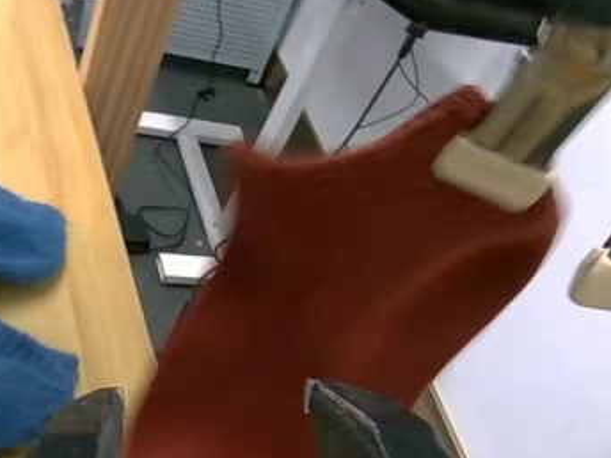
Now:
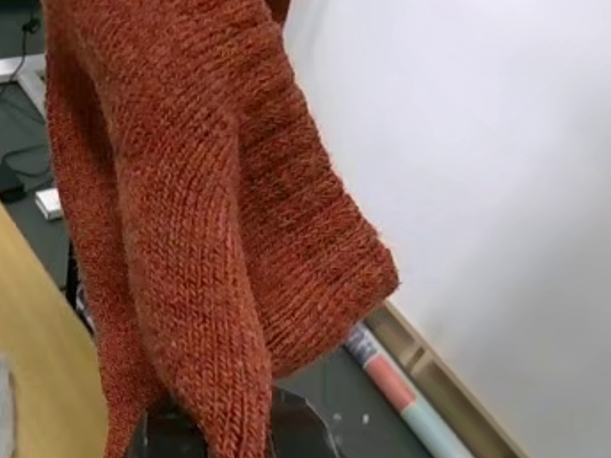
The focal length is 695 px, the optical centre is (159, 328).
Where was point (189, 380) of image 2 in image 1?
moved
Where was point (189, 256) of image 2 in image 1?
moved
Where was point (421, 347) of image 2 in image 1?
out of view
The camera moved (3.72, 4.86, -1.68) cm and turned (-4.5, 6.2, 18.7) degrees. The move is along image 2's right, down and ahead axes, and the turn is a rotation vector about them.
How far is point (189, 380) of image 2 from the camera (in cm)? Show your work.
Match in image 1: it moved, so can't triangulate
Depth: about 8.0 cm
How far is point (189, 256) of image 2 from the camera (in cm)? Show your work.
Match in image 1: it moved, so can't triangulate
Depth: about 8.7 cm
